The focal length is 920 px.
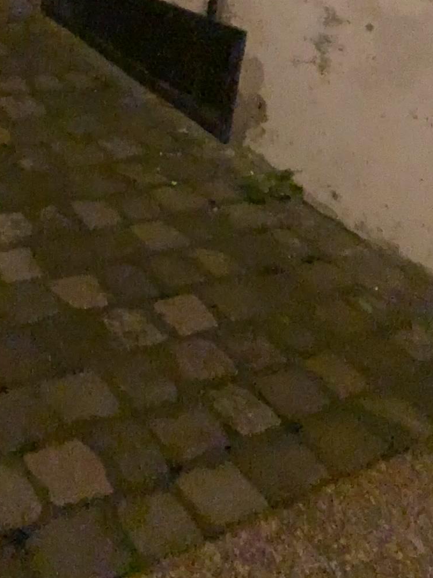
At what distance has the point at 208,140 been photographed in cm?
198

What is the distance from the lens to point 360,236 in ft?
5.85

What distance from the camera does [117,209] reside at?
1.67 meters

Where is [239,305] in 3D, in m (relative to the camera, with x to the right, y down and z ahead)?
(0.04, 0.03, 1.50)

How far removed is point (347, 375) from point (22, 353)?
19.0 inches

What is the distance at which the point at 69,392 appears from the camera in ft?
4.11

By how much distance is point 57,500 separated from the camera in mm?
1102

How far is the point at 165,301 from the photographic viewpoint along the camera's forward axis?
1.47 m

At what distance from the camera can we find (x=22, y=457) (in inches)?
44.9

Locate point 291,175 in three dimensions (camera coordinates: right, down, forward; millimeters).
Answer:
(154, -233, 1889)

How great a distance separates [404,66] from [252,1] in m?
0.40

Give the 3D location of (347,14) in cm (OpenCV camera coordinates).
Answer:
(24, -51, 168)

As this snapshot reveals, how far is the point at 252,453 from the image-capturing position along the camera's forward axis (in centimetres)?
124

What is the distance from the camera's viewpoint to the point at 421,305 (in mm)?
1621
